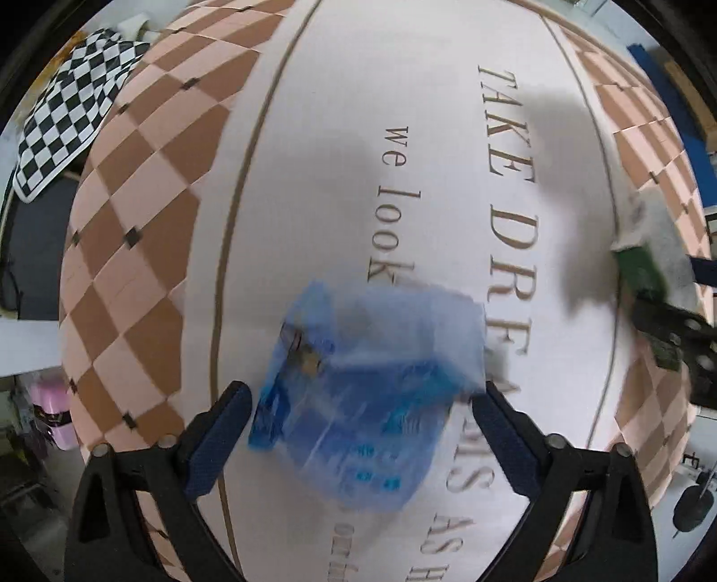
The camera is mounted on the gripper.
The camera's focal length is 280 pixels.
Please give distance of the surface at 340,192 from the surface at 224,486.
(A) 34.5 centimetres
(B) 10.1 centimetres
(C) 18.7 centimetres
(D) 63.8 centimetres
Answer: (C) 18.7 centimetres
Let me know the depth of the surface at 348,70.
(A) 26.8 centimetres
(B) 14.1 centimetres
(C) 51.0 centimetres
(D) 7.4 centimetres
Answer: (B) 14.1 centimetres
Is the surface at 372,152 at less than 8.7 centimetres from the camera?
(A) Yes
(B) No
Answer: (B) No
